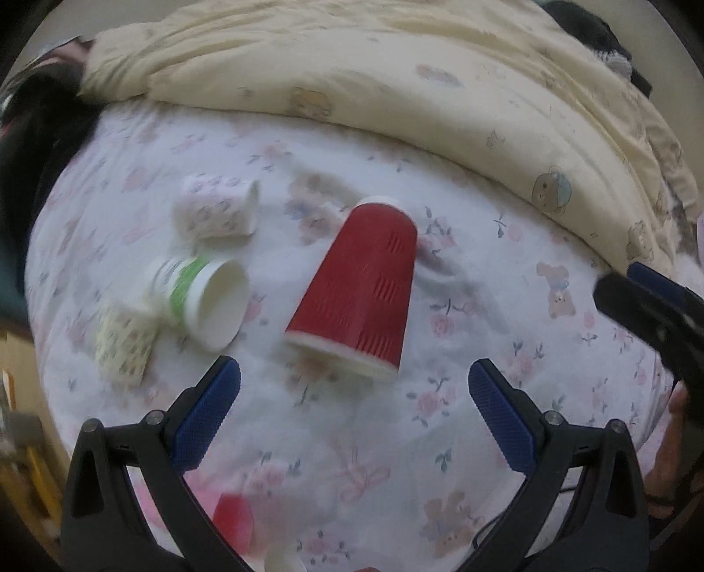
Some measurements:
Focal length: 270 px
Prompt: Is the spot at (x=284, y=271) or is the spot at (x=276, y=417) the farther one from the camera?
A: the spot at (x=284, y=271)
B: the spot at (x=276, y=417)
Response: A: the spot at (x=284, y=271)

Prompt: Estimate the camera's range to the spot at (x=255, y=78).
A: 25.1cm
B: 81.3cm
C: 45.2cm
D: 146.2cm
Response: A: 25.1cm

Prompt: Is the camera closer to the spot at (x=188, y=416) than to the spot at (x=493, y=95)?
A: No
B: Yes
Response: B: Yes

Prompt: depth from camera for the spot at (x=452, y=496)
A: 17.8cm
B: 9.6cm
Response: A: 17.8cm

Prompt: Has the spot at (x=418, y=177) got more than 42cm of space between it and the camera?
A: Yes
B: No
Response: B: No

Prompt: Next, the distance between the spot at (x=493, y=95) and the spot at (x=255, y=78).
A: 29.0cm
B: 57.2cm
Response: A: 29.0cm

